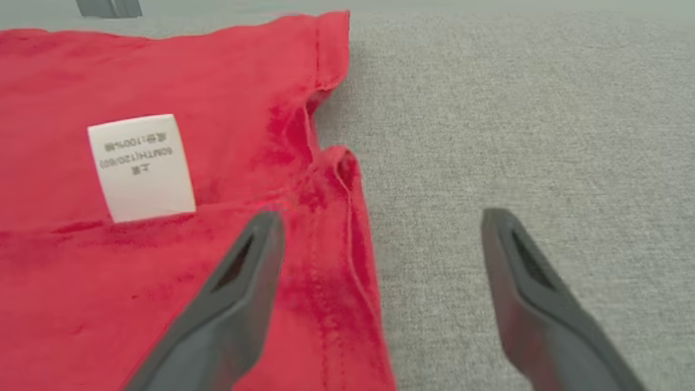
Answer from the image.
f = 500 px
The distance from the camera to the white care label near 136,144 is 15.6 cm.
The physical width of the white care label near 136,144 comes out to 2.7 cm.
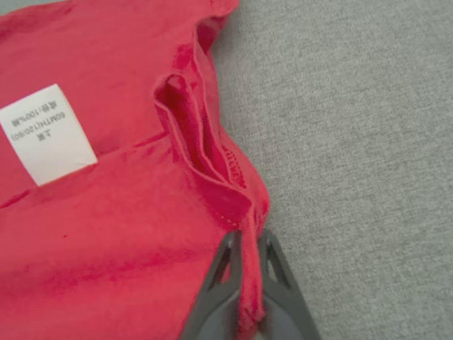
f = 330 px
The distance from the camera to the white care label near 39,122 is 12.2 cm.
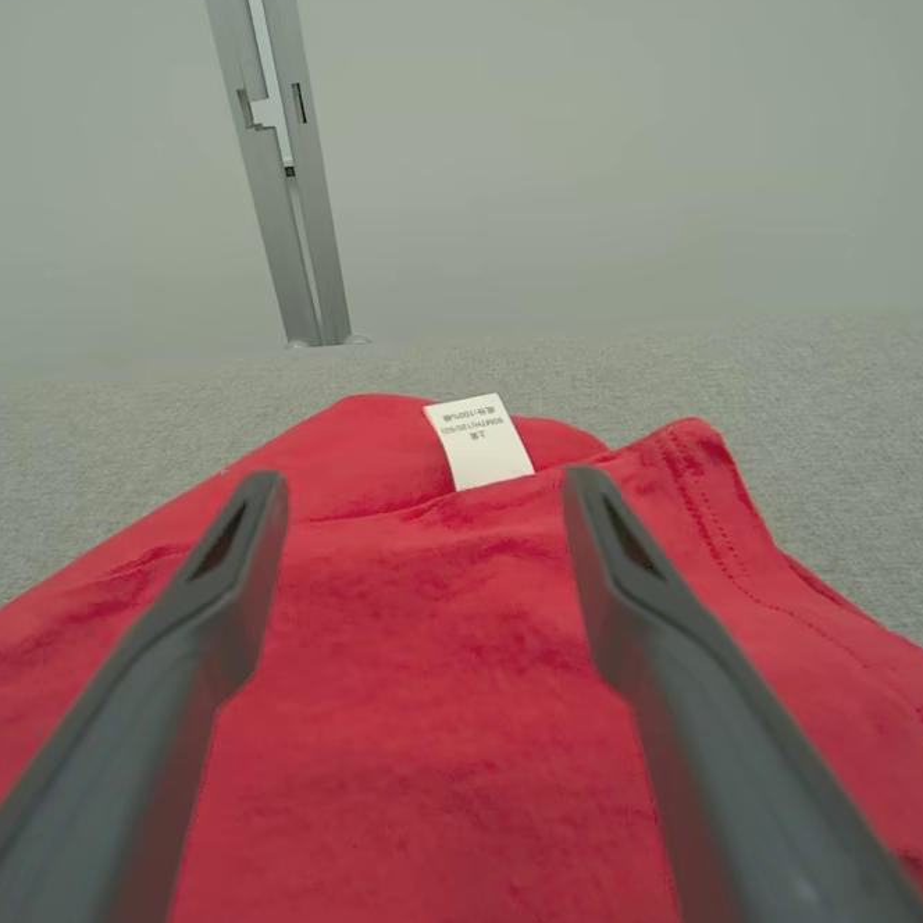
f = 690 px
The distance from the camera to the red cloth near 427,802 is 15.4 cm.
